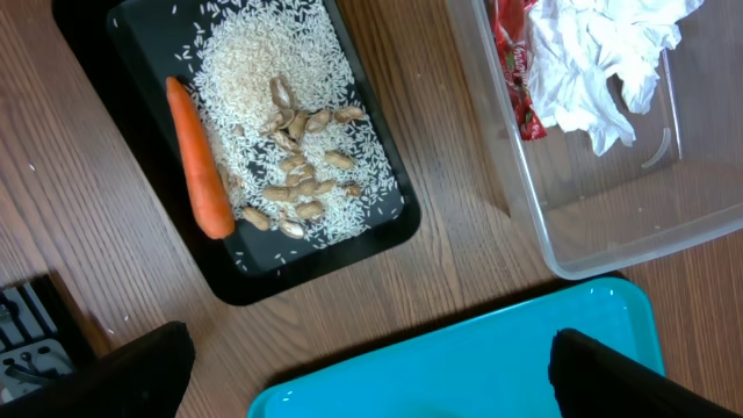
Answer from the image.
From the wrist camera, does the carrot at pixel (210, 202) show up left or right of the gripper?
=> That's left.
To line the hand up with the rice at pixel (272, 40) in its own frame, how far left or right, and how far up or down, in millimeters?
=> In the gripper frame, pointing the fingers straight at the rice at pixel (272, 40) calls for a shift of 80 mm to the left and 63 mm up.
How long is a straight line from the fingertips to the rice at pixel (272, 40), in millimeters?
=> 274 mm away.
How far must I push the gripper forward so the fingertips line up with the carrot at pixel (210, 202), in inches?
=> It's 8.2 in.
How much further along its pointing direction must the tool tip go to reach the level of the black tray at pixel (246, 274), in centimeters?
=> 21.8 cm along the approach axis.
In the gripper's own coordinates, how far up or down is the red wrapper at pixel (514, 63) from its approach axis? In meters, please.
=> It's 0.048 m up.
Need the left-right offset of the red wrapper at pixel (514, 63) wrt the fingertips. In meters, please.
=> Close to 0.102 m to the right.
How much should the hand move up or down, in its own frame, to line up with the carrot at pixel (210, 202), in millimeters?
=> For the arm to point straight at the carrot at pixel (210, 202), its up/down shift in the gripper's frame is 58 mm down.
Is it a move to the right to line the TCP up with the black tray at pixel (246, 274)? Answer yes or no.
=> no
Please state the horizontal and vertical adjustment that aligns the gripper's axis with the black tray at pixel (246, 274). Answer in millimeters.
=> It's 118 mm to the left and 137 mm down.
